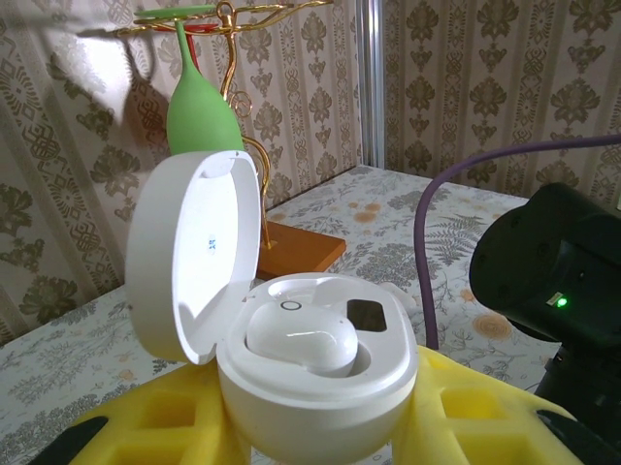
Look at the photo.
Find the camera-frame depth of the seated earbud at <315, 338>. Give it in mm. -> 66
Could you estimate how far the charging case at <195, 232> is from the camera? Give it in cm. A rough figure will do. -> 8
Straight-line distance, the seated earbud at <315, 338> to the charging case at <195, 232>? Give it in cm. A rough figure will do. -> 4
